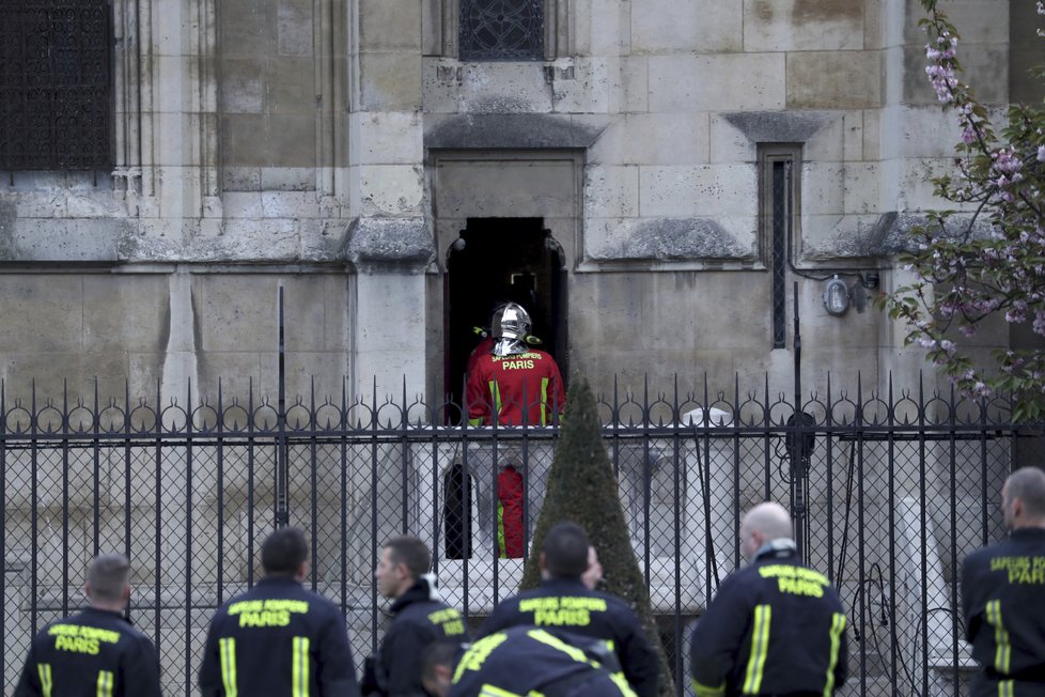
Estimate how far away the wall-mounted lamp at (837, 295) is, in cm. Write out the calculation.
Endpoints: (836, 275), (836, 316)
Physical size: about 32.4 cm
Size in pixels = 316 - 275 = 41 px
Focal length: about 3780 px
Depth = focal length * physical size / size in pixels = 3780 * 32.4 / 41 = 2987.1 cm
